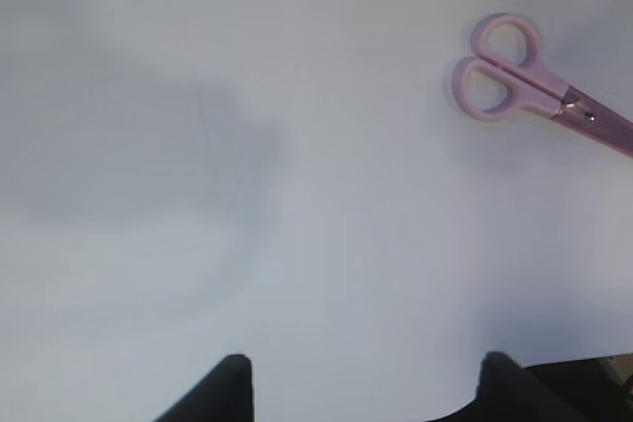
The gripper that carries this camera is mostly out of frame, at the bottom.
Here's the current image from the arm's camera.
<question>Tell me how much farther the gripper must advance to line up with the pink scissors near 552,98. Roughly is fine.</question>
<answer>8in.</answer>
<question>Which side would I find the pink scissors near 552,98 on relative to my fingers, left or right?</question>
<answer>Right.</answer>
